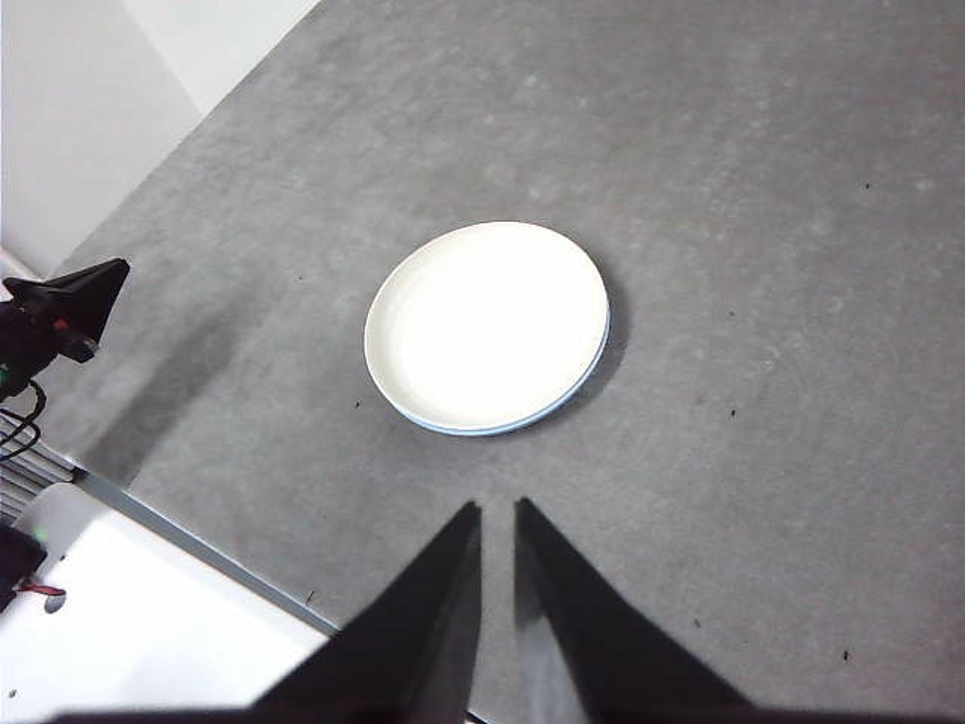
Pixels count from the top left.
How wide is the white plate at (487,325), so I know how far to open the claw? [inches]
7.9 in
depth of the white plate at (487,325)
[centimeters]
56.9 cm
